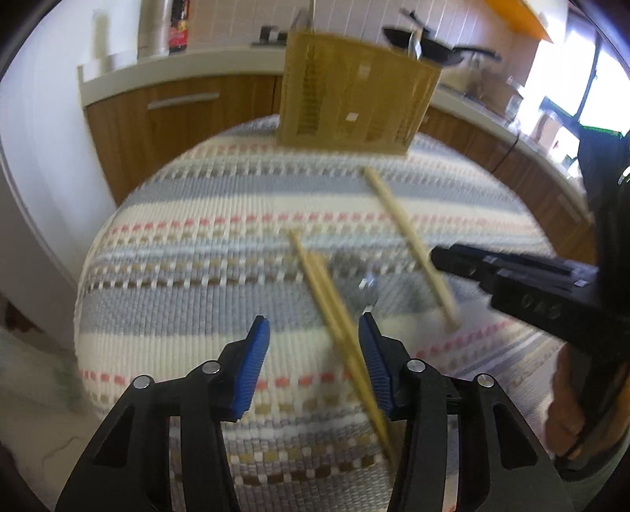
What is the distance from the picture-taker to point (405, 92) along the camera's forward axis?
21.6 cm

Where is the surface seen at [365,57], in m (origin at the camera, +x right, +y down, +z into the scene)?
(0.051, -0.205, 0.175)

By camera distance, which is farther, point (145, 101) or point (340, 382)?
point (145, 101)

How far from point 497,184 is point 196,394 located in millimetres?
504

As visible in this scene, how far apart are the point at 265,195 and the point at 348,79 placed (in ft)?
0.502

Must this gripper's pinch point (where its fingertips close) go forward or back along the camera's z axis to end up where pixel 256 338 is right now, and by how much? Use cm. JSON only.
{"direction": "back", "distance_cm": 3.1}

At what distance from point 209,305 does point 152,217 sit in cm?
10.3

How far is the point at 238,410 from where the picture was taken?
6.6 centimetres

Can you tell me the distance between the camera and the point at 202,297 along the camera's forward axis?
0.139m

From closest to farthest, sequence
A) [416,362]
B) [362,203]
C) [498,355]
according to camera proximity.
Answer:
[416,362]
[498,355]
[362,203]

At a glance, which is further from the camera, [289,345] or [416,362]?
[289,345]

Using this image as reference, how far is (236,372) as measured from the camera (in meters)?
0.077

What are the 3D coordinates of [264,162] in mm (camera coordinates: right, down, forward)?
(-54, -104, 236)

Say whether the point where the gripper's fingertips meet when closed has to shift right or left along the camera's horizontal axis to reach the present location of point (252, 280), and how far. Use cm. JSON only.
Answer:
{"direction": "left", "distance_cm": 4.0}

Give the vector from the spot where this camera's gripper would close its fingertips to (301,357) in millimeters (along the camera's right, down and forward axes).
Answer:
(-8, 19, -2)

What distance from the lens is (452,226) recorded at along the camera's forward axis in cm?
22.7

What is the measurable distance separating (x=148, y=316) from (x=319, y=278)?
11.7 centimetres

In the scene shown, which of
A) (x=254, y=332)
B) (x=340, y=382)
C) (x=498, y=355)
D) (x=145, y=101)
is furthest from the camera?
(x=145, y=101)

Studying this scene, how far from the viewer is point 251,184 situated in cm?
21.1

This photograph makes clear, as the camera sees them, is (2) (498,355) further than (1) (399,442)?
Yes

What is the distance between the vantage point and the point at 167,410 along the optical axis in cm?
5.9

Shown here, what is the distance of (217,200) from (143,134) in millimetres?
351

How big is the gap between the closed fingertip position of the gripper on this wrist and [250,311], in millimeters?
40

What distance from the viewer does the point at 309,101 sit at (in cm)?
21.6

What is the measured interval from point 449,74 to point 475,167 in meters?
1.009

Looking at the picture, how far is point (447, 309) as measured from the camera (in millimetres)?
163

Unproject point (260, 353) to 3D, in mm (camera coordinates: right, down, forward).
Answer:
(-25, 42, 104)
